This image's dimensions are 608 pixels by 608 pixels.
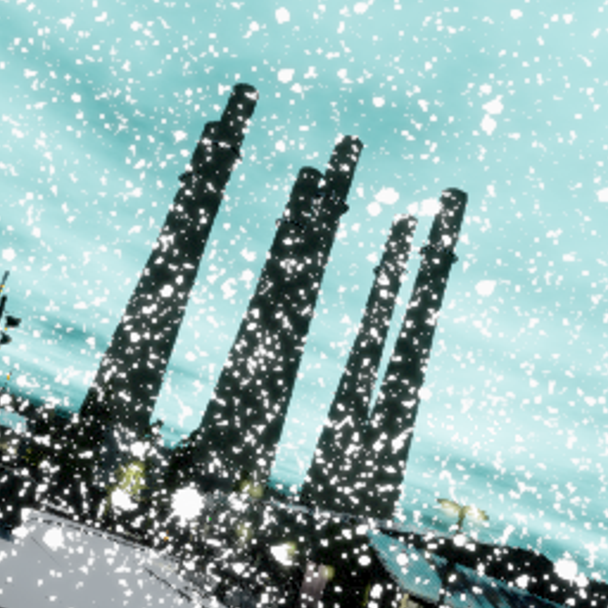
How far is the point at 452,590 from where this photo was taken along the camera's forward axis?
142 ft

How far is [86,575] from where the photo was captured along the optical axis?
4454cm

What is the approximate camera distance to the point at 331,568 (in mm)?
46654

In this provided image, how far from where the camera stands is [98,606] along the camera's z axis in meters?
33.0

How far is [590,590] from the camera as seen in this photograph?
5181 cm

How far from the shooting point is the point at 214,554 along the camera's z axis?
64139 mm
